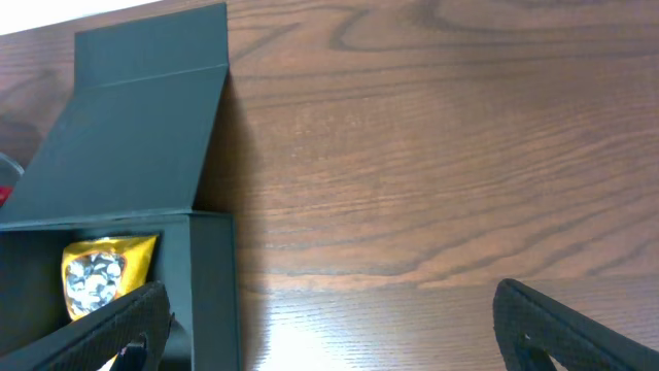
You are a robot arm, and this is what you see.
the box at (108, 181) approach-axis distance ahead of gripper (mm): 206
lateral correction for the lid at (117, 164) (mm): 201 left
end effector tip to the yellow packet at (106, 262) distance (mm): 325
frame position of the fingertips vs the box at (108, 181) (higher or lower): lower
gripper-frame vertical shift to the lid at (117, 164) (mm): 44 down
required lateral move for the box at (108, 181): left
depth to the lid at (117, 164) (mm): 317
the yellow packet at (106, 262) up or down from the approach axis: down
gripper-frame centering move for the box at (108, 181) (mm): 203 left, 54 down
